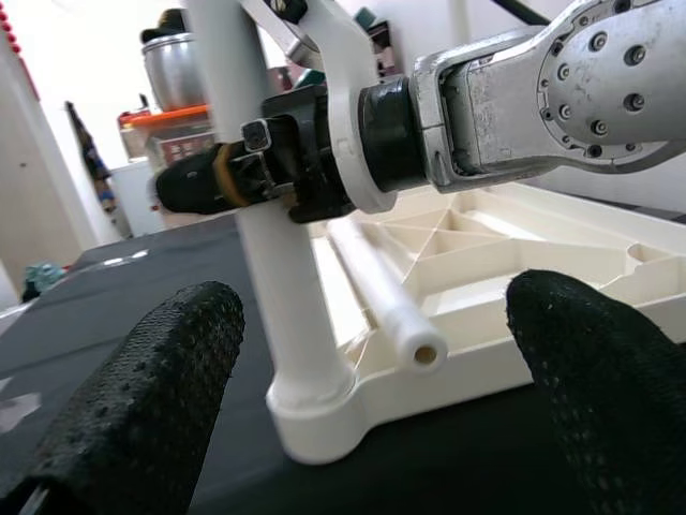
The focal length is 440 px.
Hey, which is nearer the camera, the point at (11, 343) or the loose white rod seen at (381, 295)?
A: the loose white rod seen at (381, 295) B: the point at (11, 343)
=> A
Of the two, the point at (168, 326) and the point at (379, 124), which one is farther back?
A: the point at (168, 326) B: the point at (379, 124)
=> B
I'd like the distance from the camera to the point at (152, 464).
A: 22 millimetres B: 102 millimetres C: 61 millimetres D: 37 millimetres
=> C
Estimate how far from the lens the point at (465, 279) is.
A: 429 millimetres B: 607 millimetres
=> A
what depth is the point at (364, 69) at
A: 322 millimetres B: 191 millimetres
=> B
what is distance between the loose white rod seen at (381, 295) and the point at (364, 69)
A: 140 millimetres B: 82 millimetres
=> A
